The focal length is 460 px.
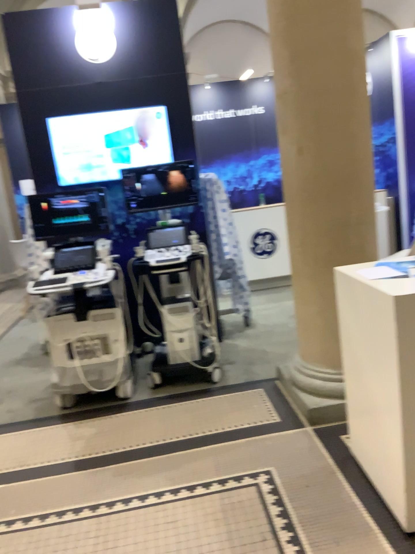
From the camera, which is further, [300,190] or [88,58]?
[88,58]

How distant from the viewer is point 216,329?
173 inches

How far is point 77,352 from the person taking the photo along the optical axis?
11.3 ft

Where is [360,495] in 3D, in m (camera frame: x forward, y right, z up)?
(2.06, 0.68, -0.99)

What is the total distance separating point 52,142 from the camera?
3.79 meters

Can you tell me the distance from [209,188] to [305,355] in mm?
1894

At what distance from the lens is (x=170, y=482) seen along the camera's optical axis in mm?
2344

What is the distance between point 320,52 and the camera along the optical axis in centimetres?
252

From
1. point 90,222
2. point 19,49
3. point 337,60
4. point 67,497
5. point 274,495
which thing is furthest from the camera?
point 19,49

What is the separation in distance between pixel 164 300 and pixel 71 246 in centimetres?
82

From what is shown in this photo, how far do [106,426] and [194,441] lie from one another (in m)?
0.67

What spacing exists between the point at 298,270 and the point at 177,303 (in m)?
1.18

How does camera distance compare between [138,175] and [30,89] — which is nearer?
[138,175]

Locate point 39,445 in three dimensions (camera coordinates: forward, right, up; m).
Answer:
(2.89, -1.04, -1.09)

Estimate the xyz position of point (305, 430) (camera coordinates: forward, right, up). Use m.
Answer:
(2.70, 0.57, -0.93)

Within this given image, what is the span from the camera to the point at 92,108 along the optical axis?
12.8 ft

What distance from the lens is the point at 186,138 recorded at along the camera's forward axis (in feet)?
13.3

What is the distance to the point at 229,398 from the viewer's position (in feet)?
10.7

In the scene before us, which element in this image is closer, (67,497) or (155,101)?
(67,497)

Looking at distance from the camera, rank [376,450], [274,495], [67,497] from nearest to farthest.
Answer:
[376,450] → [274,495] → [67,497]

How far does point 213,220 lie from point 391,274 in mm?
2466

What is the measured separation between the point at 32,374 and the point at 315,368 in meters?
2.59

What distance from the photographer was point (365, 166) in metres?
2.58
